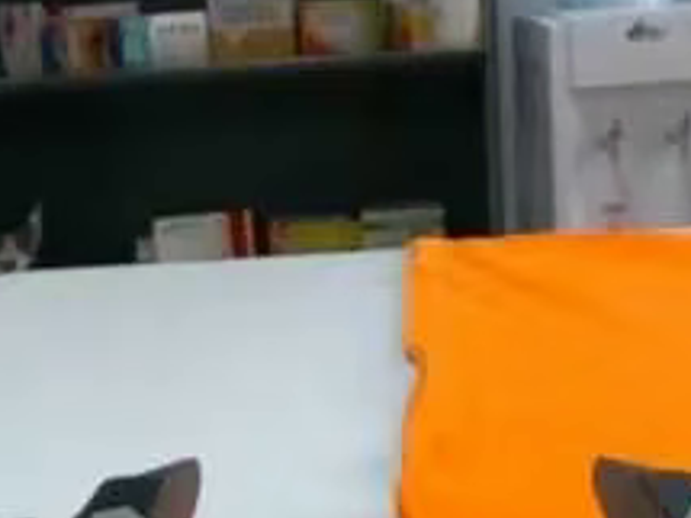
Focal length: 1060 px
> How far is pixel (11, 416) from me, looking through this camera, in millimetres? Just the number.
474
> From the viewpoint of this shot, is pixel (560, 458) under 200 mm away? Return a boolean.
false
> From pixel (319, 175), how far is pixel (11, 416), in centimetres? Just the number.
149.5
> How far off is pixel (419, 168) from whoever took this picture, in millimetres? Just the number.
1941
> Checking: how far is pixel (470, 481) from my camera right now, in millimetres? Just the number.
378
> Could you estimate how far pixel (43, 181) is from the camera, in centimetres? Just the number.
195.8
